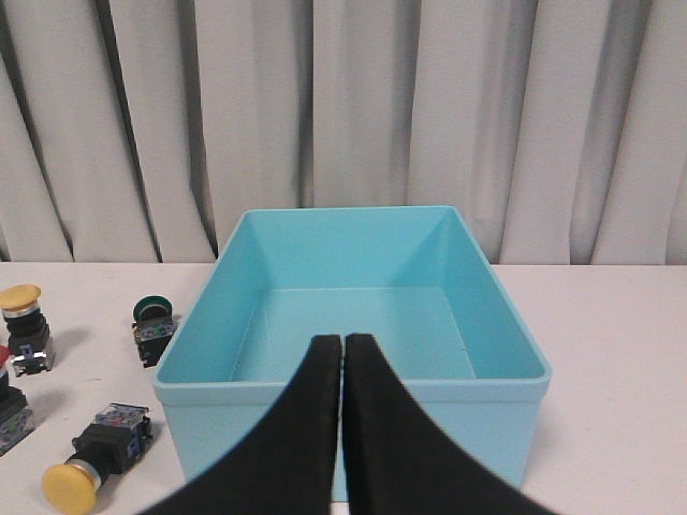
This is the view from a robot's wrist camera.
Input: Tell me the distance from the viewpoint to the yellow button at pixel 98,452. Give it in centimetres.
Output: approximately 36.3 centimetres
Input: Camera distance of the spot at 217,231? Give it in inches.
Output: approximately 26.3 inches
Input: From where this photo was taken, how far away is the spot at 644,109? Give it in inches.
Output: approximately 22.1 inches
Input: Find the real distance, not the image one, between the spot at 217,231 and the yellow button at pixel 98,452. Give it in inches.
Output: approximately 13.5 inches
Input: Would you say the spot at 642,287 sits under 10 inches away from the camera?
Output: no
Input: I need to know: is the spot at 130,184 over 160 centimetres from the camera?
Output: no
